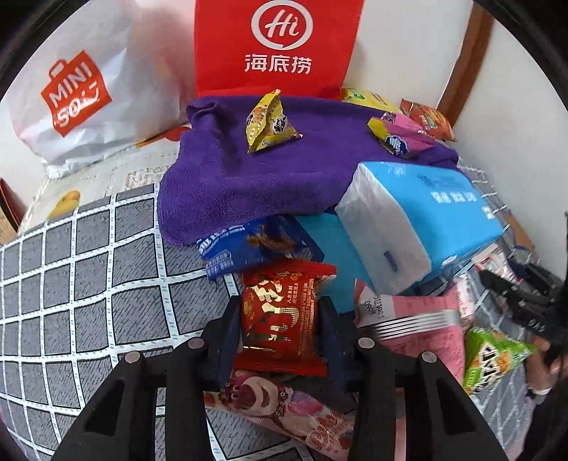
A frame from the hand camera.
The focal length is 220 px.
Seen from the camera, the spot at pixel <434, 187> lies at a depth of 12.5 centimetres.
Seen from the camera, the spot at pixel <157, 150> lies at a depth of 21.3 centimetres.
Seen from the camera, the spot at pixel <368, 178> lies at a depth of 13.0 centimetres.
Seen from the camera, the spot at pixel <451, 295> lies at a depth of 8.5 centimetres.
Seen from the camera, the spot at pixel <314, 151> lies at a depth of 23.0 centimetres.
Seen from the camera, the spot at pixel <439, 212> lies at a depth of 11.1 centimetres.
